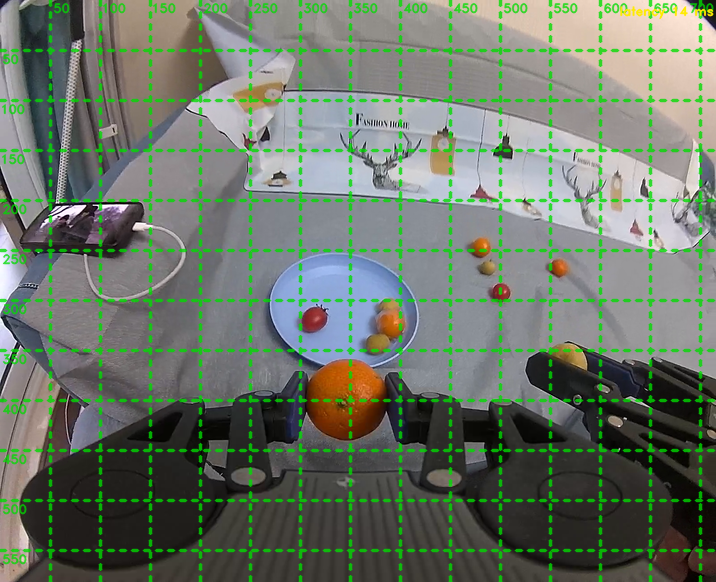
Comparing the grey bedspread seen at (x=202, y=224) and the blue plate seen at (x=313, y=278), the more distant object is the blue plate.
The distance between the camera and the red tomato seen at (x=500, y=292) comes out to 499 mm.
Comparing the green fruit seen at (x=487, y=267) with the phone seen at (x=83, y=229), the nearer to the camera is the phone.
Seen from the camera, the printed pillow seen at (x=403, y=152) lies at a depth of 729 mm.
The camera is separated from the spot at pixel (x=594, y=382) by 118 mm.
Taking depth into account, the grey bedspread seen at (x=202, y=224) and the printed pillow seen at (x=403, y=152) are 522 mm apart.
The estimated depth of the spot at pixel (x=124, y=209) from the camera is 286 mm.
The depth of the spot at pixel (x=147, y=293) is 244 mm.
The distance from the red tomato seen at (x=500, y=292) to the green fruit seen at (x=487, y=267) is 59 mm.
